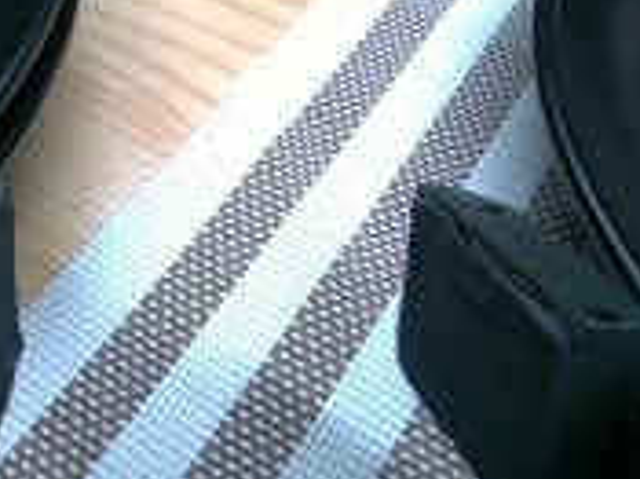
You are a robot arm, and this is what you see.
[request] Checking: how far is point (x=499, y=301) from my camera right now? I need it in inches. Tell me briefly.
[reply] It's about 3 inches away.
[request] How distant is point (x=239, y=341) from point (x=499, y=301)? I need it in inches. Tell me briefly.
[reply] It's about 2 inches.
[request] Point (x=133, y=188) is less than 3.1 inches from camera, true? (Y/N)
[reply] N
